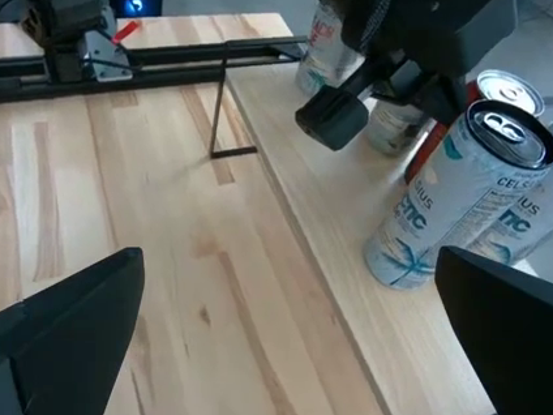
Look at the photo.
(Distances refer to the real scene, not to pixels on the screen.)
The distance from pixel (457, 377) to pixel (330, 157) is 22.0 cm.
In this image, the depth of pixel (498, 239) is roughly 32.2 cm.
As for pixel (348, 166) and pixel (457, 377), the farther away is pixel (348, 166).
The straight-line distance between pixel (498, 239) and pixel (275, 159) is 20.0 cm.
